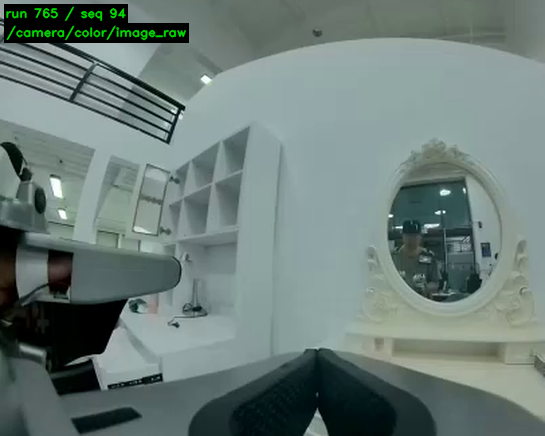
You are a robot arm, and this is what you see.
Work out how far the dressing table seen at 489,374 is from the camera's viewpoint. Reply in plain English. 25.1 cm from the camera.
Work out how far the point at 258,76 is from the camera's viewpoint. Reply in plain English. Somewhere near 186.0 cm.
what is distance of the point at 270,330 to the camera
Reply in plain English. It's 99.3 cm away.
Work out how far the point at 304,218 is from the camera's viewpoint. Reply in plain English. It's 104.9 cm away.
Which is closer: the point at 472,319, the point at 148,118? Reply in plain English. The point at 472,319 is nearer the lens.
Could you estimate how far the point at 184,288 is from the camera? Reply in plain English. I'd say 137.4 cm.
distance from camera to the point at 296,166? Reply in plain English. The depth is 118.3 cm.
